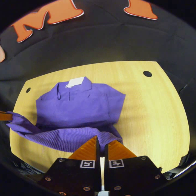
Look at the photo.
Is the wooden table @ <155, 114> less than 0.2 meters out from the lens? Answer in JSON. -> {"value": false}
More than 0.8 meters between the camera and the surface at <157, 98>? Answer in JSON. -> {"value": false}
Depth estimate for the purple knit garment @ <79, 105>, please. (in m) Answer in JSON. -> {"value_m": 0.377}
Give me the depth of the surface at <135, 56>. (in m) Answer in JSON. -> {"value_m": 0.458}
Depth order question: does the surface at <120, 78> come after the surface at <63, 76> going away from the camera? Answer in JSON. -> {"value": false}
